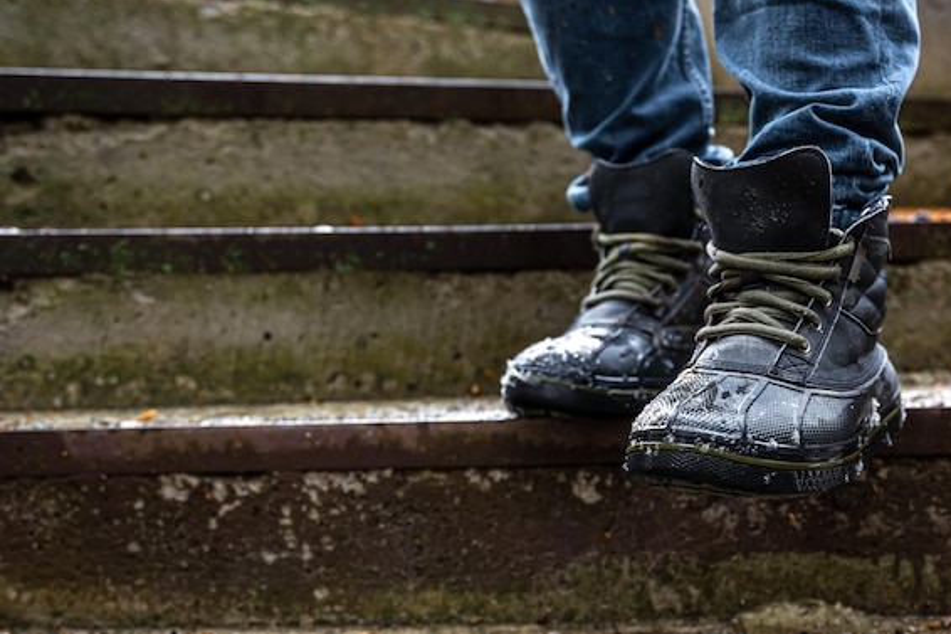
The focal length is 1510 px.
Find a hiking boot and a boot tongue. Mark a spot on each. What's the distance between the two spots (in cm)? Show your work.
Hiking boot: pixel (777, 343), depth ~ 105.2 cm
Boot tongue: pixel (768, 202), depth ~ 104.8 cm
Gap across the image ~ 9.8 cm
Depth gap = 105.2 - 104.8 = 0.4 cm
Total distance = sqrt(gap across the image**2 + depth gap**2) = sqrt(9.8**2 + 0.4**2) = 9.8 cm
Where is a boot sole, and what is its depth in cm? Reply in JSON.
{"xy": [755, 464], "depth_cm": 100.1}
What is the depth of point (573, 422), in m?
1.173
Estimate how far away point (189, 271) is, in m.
1.390
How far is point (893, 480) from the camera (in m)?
1.181
